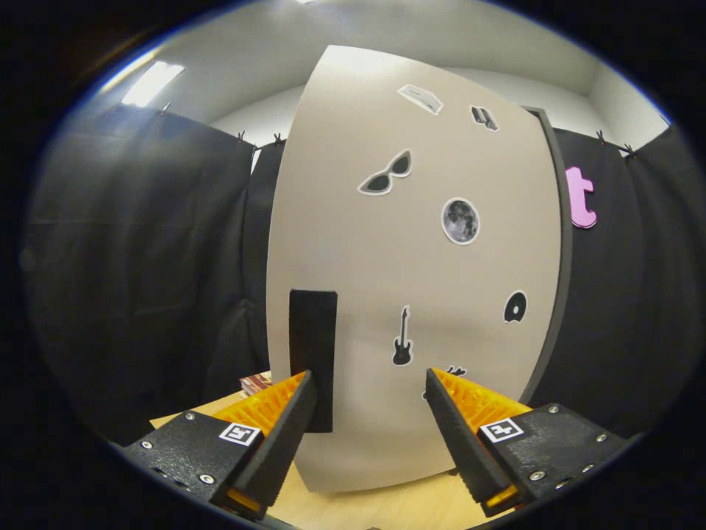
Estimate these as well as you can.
more distant: the spot at <227, 329> or the spot at <483, 403> = spot at <227, 329>
depth to the spot at <207, 238> (cm) = 92
depth reading for the spot at <239, 201> (cm) = 110
camera range to the spot at <262, 266> (cm) = 106
the spot at <213, 275> vs the spot at <173, 350> depth delta (cm) = 21
